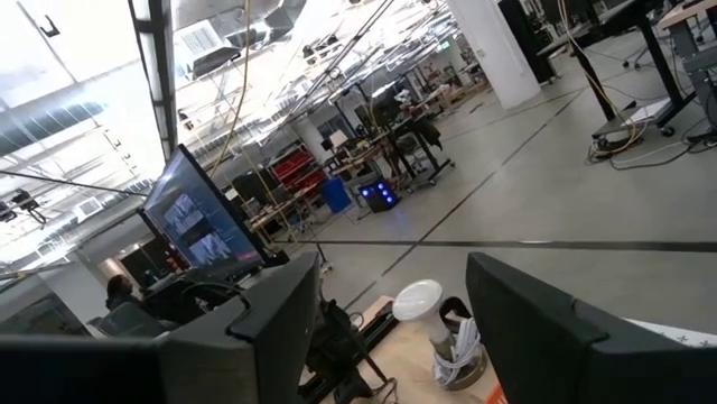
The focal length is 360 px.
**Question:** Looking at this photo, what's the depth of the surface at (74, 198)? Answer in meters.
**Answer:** 4.188 meters

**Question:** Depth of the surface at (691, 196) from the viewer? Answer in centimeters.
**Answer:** 201.6 centimeters

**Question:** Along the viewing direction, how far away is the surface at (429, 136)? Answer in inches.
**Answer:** 204.0 inches

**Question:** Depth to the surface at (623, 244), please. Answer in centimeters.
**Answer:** 200.2 centimeters

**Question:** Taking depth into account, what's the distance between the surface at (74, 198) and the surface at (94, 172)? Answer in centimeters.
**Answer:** 37.6 centimeters

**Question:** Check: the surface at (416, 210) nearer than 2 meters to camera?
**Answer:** no

